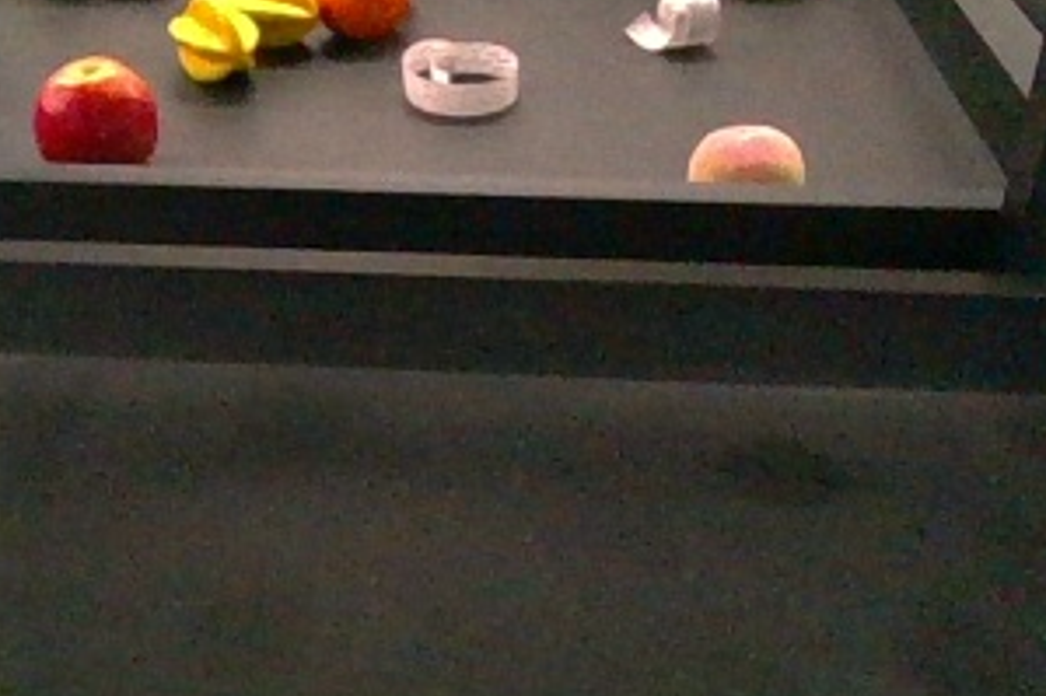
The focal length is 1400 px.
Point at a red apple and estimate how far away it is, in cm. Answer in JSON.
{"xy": [92, 110], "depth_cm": 106.1}
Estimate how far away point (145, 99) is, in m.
1.086
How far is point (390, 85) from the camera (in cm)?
121.8
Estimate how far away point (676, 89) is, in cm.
118.8
